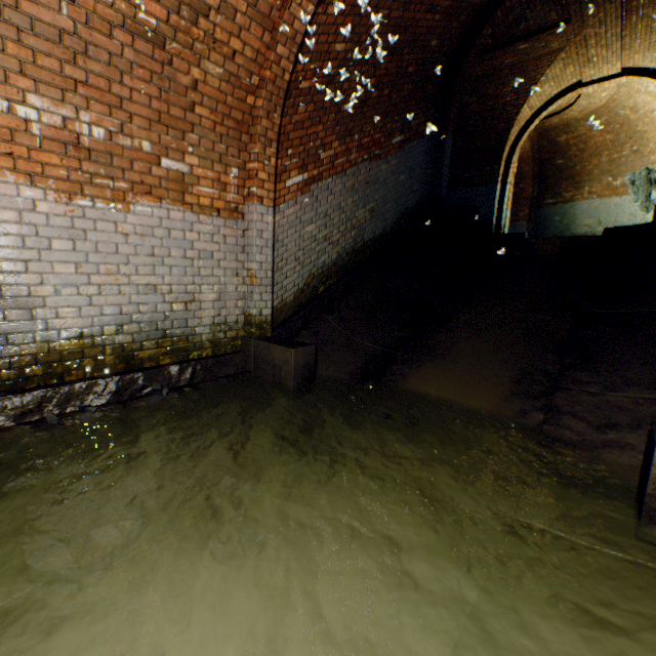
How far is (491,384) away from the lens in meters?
3.41

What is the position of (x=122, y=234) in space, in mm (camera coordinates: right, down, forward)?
(-1861, -849, 2971)

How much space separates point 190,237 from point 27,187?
127 centimetres

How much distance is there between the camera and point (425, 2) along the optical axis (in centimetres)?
474

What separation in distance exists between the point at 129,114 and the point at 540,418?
4.48m

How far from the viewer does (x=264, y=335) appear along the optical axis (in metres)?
4.10

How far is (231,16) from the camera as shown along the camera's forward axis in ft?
9.77

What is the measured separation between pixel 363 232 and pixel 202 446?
4256 mm

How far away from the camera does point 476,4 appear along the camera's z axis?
5875 millimetres

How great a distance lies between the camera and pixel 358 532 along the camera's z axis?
220cm

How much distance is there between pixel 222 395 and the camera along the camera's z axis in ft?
11.7

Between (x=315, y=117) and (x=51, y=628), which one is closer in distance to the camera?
(x=51, y=628)

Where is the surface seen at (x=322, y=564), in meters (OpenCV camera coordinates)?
(-0.03, 1.41, 1.95)

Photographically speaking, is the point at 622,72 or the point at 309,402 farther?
the point at 622,72

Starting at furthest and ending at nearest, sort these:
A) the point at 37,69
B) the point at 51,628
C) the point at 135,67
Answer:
the point at 135,67 > the point at 37,69 > the point at 51,628

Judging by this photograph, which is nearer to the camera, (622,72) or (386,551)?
(386,551)

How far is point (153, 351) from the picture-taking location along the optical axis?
3326mm

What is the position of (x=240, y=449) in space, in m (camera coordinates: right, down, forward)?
(-0.78, 1.08, 2.90)

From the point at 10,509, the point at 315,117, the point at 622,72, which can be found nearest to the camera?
the point at 10,509

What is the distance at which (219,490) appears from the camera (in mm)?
2396

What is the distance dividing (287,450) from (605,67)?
1229 cm

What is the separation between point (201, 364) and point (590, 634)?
350 cm

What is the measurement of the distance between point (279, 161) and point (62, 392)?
3.35 m
